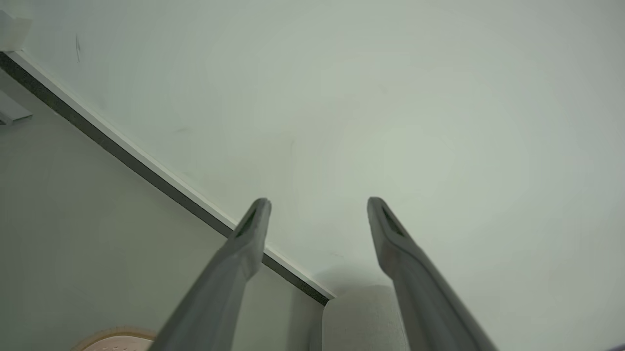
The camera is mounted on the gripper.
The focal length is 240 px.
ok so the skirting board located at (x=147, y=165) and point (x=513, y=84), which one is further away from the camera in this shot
The skirting board located at (x=147, y=165)

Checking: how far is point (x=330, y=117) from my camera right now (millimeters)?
About 560 millimeters

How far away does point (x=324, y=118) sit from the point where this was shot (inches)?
About 22.1 inches

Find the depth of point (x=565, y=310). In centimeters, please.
About 95.7 centimeters

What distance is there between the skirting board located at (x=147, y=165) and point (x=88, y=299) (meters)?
About 0.338 meters

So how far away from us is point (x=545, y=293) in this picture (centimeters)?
About 89.0 centimeters

